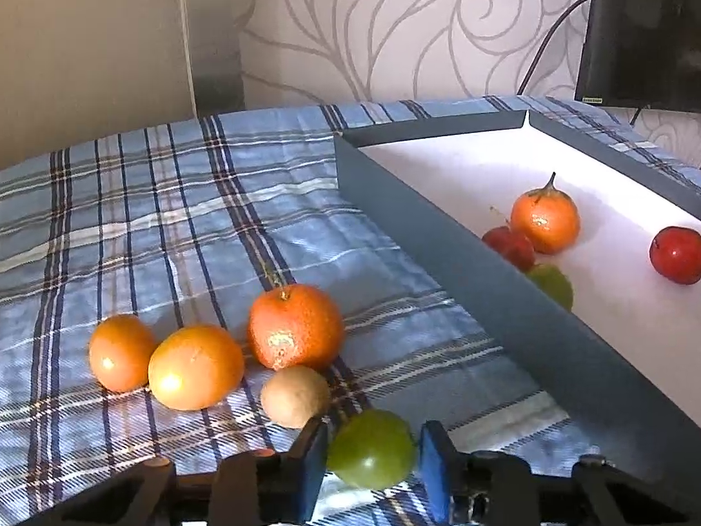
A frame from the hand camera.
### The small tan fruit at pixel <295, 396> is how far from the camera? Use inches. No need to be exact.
6 in

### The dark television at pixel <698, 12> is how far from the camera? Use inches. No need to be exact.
21 in

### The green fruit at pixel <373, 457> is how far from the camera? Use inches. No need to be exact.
5 in

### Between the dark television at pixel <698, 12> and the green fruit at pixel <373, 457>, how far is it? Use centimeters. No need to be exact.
87 cm

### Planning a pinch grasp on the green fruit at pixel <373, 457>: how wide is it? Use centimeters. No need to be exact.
3 cm

